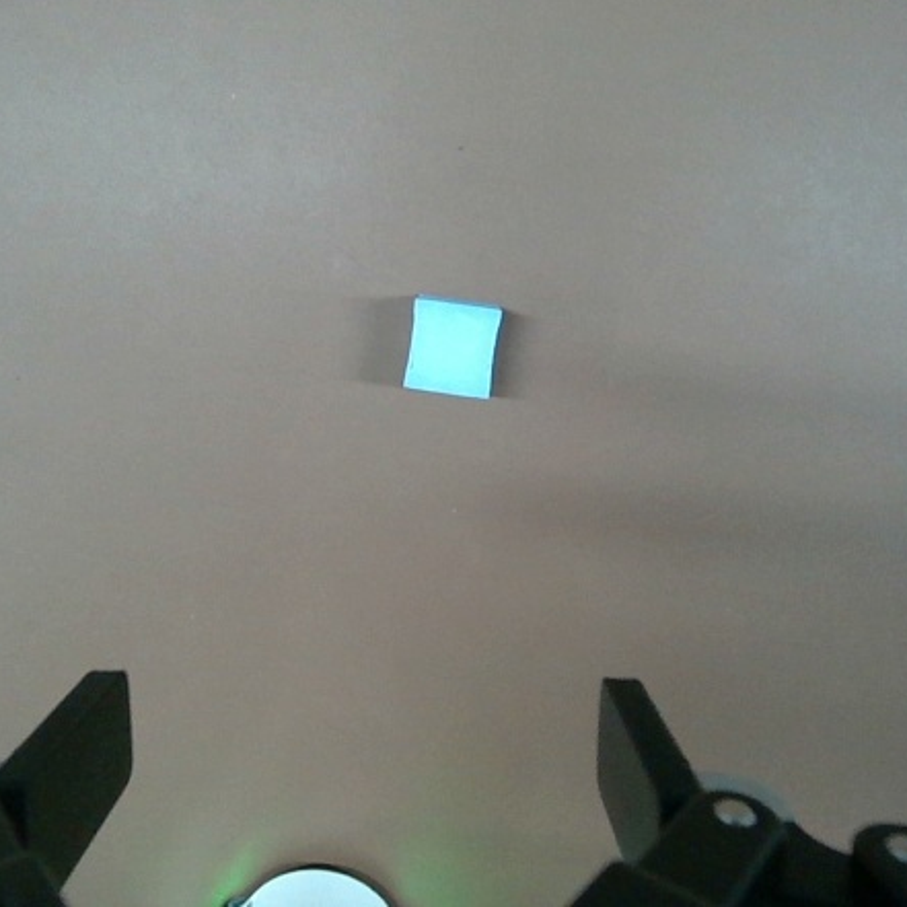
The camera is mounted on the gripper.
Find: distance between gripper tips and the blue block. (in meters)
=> 0.436 metres
